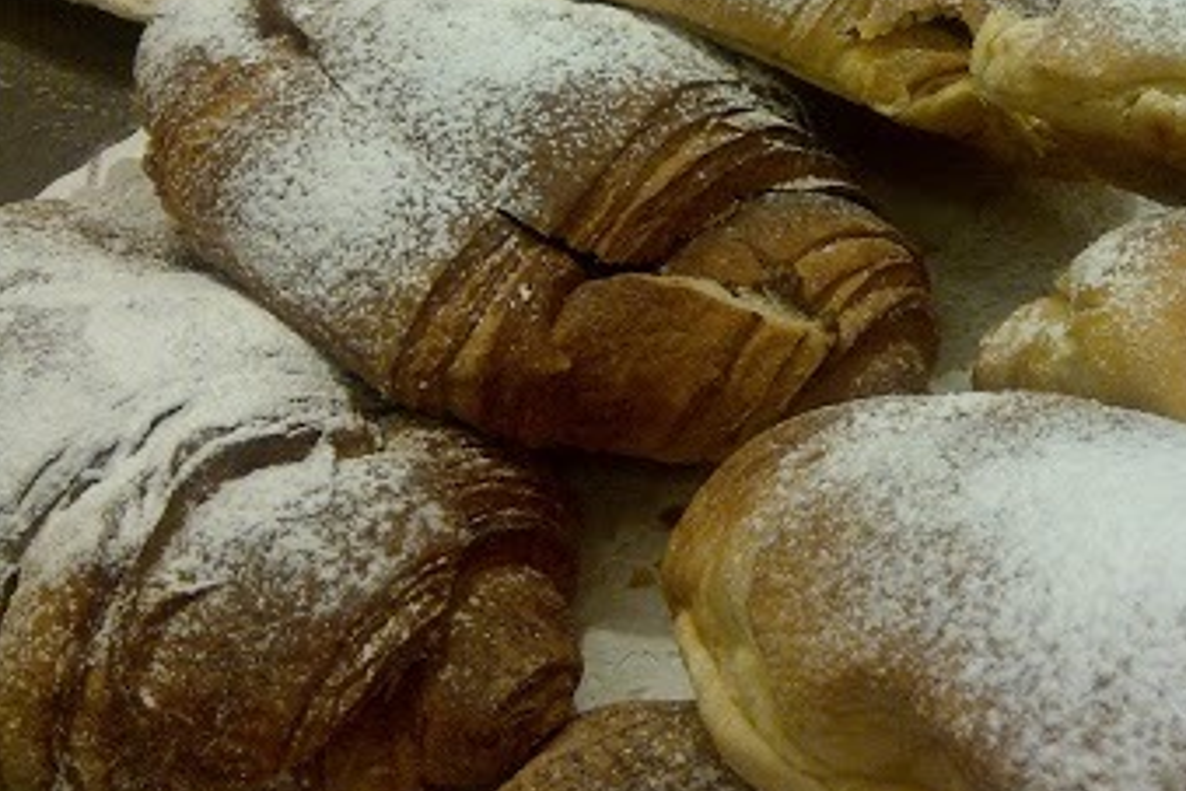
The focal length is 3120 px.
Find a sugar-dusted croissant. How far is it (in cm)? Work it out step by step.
Pixel: (516, 201)
Endpoints: (145, 47), (928, 369)
Size in the image = sqrt((928 - 145)^2 + (369 - 47)^2) = 847 px
Real size: about 12.5 cm
Depth = focal length * real size / size in the image = 3120 * 12.5 / 847 = 46.0 cm
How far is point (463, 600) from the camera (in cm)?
43.0
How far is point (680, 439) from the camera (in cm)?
45.8
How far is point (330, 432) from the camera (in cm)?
43.7
